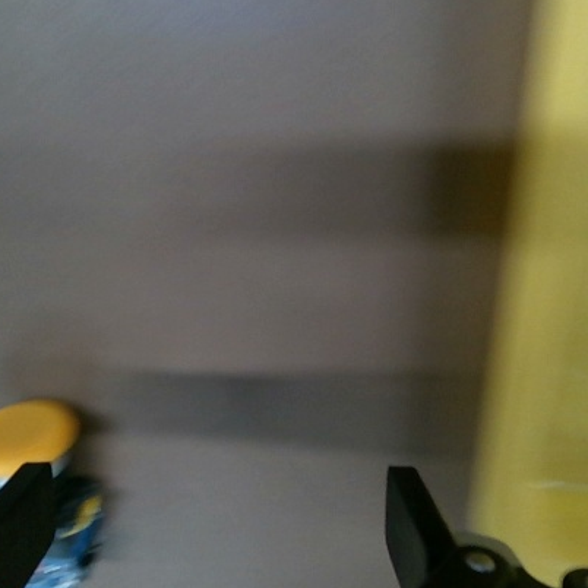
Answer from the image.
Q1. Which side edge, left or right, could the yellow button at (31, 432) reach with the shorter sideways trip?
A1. left

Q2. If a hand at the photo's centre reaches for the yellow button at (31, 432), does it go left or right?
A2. left

